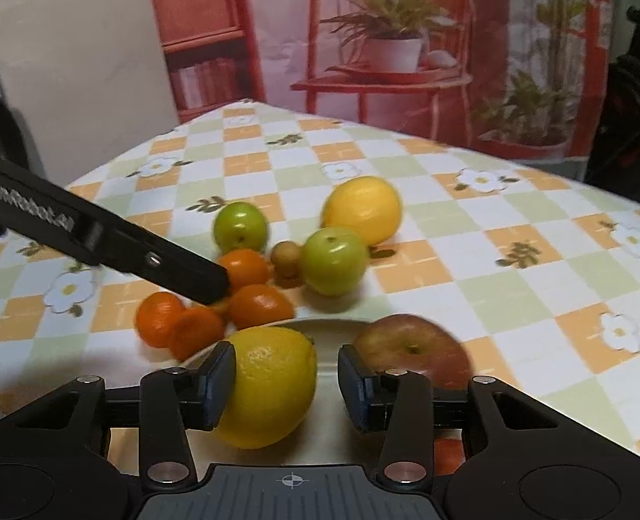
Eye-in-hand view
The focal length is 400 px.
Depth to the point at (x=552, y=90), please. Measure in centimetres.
93.3 centimetres
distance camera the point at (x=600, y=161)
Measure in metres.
1.086 metres
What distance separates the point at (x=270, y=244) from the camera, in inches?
13.3 inches
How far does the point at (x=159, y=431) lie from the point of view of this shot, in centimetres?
6.7 centimetres
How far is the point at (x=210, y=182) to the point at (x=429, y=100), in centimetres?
70.9 centimetres
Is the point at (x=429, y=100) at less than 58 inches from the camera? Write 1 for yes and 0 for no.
1
